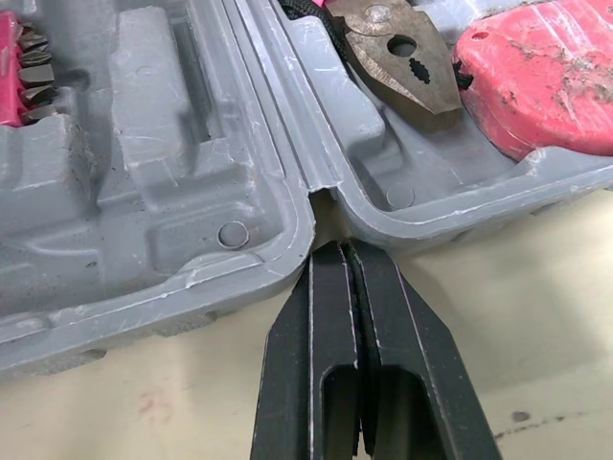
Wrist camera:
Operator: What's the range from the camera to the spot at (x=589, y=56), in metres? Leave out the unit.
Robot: 0.108
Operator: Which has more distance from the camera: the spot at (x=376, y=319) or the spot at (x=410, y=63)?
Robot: spot at (x=410, y=63)
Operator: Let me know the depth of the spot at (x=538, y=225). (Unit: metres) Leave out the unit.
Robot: 0.106
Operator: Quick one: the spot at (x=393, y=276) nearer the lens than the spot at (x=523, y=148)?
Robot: Yep.
